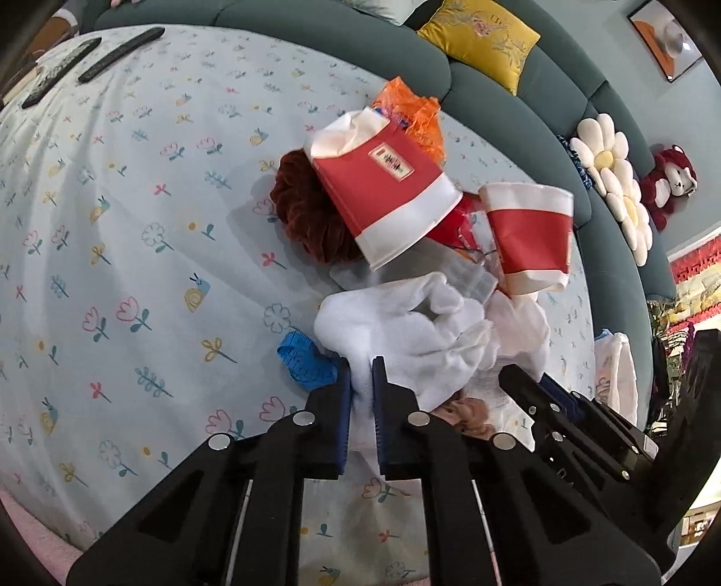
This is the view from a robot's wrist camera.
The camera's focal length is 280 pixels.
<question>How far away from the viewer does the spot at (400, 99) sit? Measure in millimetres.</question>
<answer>approx. 259 mm</answer>
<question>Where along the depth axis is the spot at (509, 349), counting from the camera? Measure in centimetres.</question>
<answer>approx. 15.8 cm</answer>
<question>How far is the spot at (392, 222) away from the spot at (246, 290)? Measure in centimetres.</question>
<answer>approx. 8.8 cm</answer>
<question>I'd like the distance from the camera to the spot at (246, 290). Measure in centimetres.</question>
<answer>approx. 14.7 cm</answer>
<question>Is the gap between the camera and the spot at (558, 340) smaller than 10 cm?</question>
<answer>no</answer>
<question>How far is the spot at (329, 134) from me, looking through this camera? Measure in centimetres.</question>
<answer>approx. 13.6 cm</answer>
